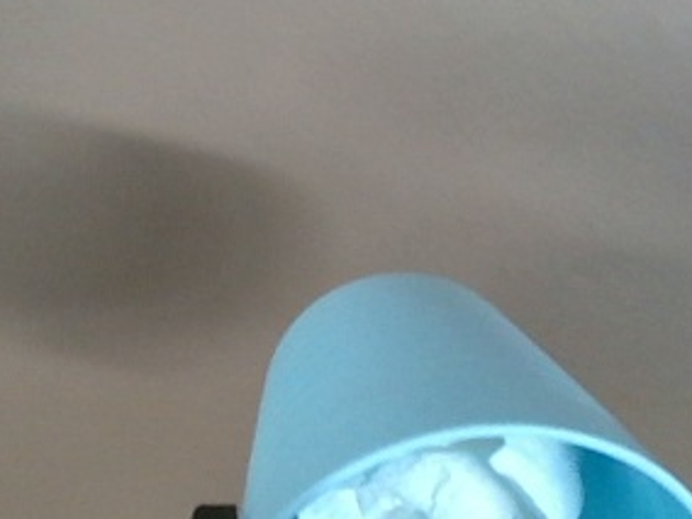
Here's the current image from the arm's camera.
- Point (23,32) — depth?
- Point (23,32) sits about 26.4 cm away.
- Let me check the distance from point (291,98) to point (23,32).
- Looks like 7.9 cm.
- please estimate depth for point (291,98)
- Its depth is about 27.8 cm.
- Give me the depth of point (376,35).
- Roughly 27.2 cm.
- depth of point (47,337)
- Looks like 30.4 cm.
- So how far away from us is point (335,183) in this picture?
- Point (335,183) sits about 29.0 cm away.
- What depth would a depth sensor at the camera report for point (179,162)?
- 28.3 cm from the camera.
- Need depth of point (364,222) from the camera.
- Estimated at 29.6 cm.
